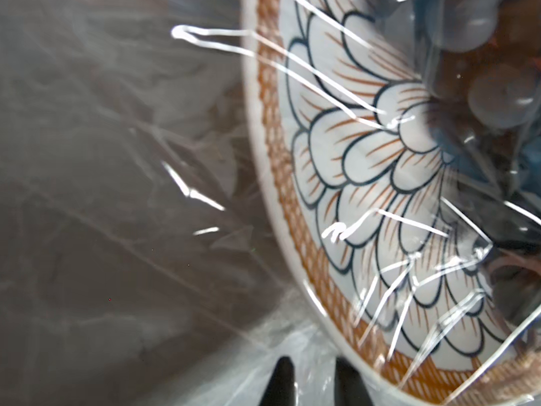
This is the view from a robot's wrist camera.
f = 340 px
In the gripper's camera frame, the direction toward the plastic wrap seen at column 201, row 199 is up.
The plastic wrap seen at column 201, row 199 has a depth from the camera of 99 mm.
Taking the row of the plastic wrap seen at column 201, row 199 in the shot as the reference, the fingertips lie below it.
